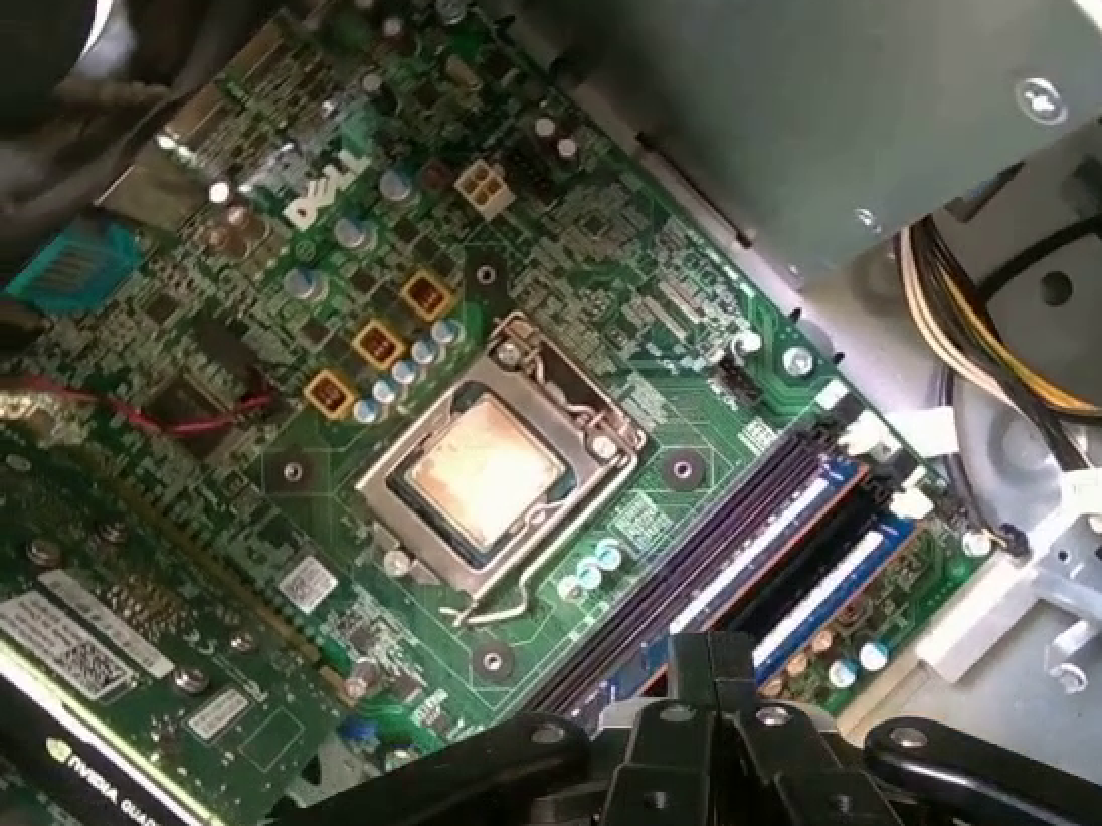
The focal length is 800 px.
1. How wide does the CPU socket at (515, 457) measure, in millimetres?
Something like 48 millimetres.
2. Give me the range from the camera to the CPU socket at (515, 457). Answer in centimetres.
About 21.3 centimetres from the camera.
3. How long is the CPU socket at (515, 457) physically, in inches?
It comes to about 2.7 inches.
